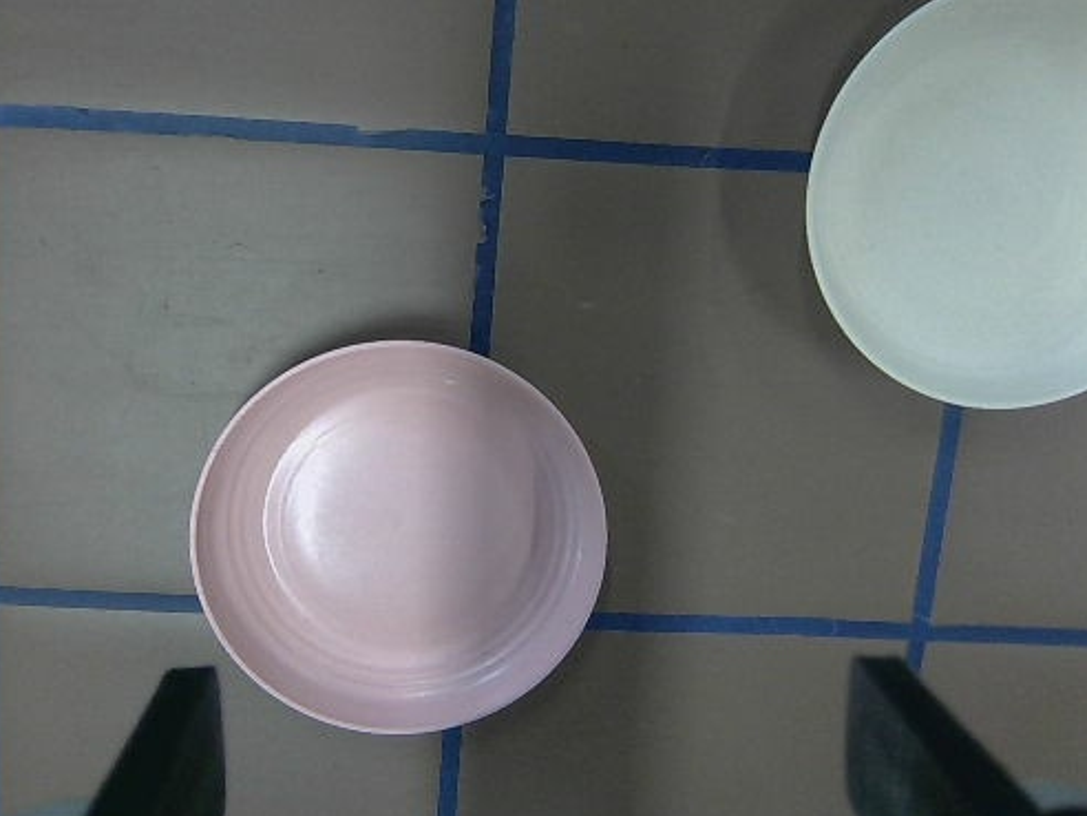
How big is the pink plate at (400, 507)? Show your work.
Actual size ≈ 20.4 cm
Opposite edges: (193, 537), (604, 537)
Apparent size = 604 − 193 = 411 px
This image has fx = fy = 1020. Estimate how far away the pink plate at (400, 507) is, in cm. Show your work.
Distance from the camera = focal length × actual size ÷ apparent size = 1020 × 20.4 ÷ 411 = 50.6 cm
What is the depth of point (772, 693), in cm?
54.7
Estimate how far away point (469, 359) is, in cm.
49.8
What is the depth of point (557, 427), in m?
0.511
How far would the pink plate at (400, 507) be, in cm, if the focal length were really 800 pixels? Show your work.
Distance from the camera = focal length × actual size ÷ apparent size = 800 × 20.4 ÷ 411 = 39.7 cm
